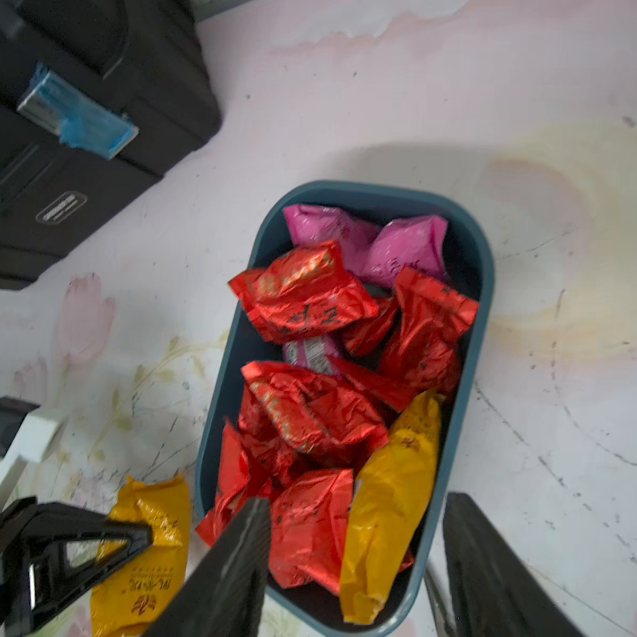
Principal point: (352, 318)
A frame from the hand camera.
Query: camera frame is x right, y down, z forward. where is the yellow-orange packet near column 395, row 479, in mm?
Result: 21, 77, 177
